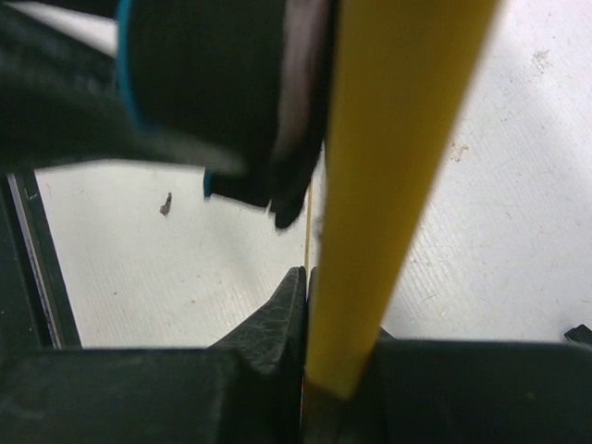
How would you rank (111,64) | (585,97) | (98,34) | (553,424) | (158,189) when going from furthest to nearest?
1. (98,34)
2. (158,189)
3. (585,97)
4. (111,64)
5. (553,424)

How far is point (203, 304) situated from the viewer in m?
0.329

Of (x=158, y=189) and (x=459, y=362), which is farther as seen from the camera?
(x=158, y=189)

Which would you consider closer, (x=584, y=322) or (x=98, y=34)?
(x=584, y=322)

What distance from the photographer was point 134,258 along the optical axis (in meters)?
0.351

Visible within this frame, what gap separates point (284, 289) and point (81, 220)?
12.60 inches

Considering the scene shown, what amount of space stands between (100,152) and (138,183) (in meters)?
0.322

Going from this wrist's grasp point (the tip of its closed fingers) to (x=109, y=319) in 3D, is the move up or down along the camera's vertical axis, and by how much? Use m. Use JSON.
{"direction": "down", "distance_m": 0.064}

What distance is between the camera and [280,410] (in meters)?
0.072

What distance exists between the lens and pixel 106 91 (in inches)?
1.98

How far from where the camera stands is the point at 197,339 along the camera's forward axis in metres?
0.326

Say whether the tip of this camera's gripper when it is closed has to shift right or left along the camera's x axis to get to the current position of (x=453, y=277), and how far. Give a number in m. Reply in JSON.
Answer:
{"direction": "right", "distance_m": 0.110}

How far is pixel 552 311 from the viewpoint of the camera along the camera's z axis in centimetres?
26.7

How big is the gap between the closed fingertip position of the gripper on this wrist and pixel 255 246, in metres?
0.182

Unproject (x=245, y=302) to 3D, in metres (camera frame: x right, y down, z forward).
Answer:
(-0.039, 0.063, 0.321)

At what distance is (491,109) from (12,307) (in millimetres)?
443

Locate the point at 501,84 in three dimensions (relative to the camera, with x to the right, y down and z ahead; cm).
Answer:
(16.1, -10.8, 30.3)

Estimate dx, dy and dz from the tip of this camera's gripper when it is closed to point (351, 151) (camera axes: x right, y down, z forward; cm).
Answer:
(0.1, -2.6, -10.4)

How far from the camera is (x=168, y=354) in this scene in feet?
0.111

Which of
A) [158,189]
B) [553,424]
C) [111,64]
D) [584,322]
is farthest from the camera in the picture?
[158,189]

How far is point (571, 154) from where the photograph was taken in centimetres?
28.2

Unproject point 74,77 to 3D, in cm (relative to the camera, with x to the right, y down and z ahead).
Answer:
(-2.6, -1.7, 4.8)

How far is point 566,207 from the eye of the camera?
0.277 metres

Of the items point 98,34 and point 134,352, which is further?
point 98,34

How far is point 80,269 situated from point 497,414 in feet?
1.285

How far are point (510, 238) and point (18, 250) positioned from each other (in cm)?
42.3

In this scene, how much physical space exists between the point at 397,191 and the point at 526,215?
0.933 ft
